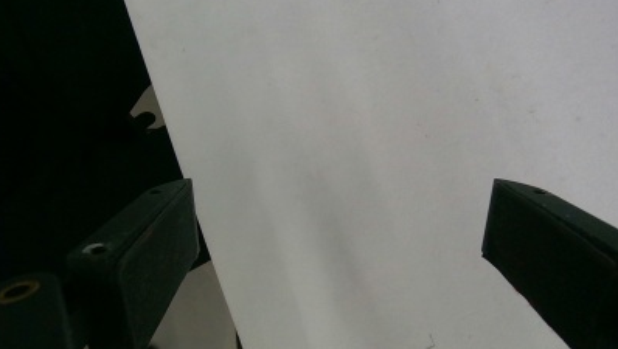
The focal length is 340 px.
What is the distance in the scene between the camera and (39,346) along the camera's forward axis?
0.047 meters

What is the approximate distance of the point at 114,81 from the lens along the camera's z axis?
37.8 centimetres

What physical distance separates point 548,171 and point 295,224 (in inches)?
5.58

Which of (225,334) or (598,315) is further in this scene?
(225,334)

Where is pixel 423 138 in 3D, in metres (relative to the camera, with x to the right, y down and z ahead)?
(0.065, -0.020, 0.191)

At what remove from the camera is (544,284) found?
0.249ft

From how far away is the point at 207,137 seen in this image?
20.5 centimetres

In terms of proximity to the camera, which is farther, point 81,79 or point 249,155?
point 81,79

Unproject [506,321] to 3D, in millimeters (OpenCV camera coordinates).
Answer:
(105, 78, 178)

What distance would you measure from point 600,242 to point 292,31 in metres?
0.185

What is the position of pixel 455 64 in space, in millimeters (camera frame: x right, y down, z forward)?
(84, -63, 193)

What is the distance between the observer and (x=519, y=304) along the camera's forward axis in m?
0.178

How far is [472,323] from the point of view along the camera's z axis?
180mm

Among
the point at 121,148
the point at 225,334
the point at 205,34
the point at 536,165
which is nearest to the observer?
the point at 536,165

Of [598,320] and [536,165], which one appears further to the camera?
[536,165]

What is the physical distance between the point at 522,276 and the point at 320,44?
0.164 meters

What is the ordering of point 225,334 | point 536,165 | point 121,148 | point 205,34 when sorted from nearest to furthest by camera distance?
point 536,165, point 205,34, point 121,148, point 225,334

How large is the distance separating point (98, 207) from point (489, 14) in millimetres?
337

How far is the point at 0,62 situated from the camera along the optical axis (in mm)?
313

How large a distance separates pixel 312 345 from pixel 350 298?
33mm

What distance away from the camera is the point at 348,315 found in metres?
0.187

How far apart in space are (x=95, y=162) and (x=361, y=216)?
0.271 m

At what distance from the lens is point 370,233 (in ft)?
0.623
